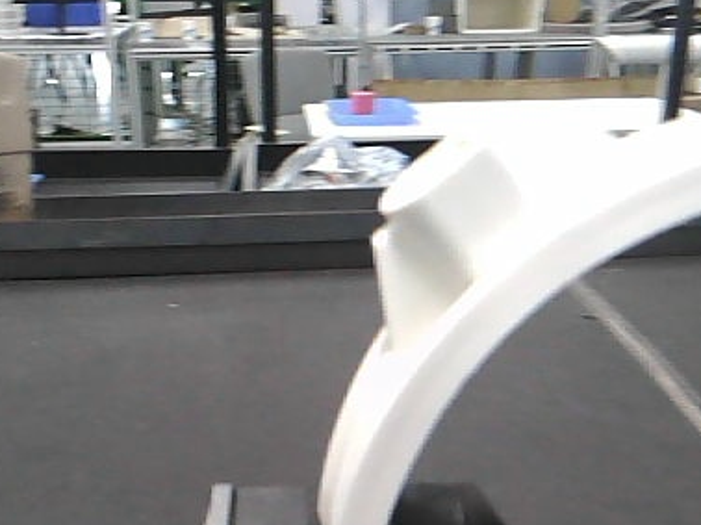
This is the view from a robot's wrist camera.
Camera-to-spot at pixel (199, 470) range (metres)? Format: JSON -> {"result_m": 0.728}
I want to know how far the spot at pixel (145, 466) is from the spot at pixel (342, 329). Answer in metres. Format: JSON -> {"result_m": 0.315}
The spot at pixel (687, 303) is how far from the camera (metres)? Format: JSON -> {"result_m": 1.094}
